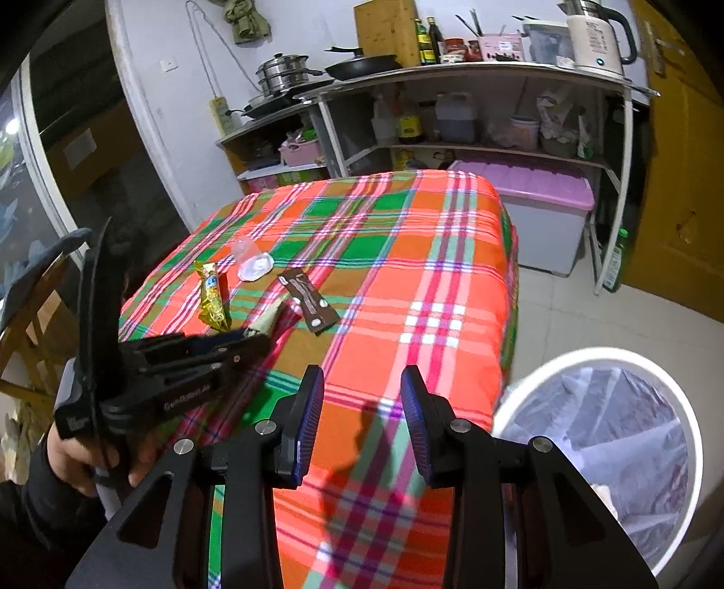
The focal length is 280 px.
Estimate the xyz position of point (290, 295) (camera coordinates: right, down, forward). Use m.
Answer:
(-0.070, -0.009, 0.273)

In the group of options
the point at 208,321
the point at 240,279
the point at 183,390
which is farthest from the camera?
the point at 240,279

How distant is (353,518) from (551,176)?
1.06 metres

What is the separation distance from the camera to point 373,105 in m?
1.04

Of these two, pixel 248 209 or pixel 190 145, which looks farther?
pixel 190 145

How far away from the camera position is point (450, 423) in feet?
0.25

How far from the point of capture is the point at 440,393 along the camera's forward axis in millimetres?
162

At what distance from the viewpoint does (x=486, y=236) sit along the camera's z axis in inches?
10.46

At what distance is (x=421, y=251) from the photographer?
26.9 centimetres

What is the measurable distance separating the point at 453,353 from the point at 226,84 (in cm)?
171.4

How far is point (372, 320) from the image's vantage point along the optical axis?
8.68 inches

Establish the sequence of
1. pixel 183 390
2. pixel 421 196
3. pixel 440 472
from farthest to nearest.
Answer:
pixel 421 196 → pixel 183 390 → pixel 440 472

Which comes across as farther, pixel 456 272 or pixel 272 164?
pixel 272 164

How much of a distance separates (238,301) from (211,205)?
1338mm

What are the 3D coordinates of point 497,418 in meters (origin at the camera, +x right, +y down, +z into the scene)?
(0.103, 0.086, 0.178)

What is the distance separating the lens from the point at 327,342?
0.711 feet

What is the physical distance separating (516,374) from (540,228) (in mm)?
479

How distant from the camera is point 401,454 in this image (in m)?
0.14

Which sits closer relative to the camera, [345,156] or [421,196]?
[421,196]

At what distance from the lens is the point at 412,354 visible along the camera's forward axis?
0.617ft

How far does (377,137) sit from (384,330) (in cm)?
116.3

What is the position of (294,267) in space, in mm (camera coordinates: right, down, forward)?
(-70, -39, 288)

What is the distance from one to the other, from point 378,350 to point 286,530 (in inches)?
5.48
